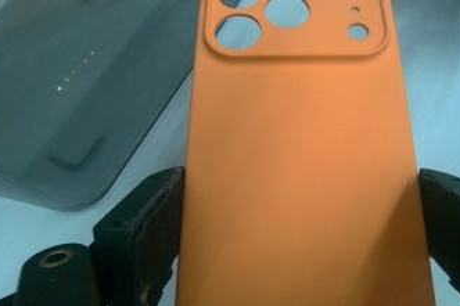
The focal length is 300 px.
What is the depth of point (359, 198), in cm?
8.5
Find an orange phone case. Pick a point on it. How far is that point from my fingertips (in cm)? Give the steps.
Where the fingertips would meet: at (300, 186), depth ≈ 11.4 cm
Orange phone case: at (305, 258), depth ≈ 8.0 cm
Forward = object depth − fingertip depth = 8.0 − 11.4 = -3.4 cm
Right of the fingertips ≈ -0.1 cm
Down from the fingertips ≈ 1.7 cm
Distance = √(forward² + right² + down²) = √((-3.4)² + (-0.1)² + 1.7²) = 3.8 cm
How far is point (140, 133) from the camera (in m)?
0.159
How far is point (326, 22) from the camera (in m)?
0.100
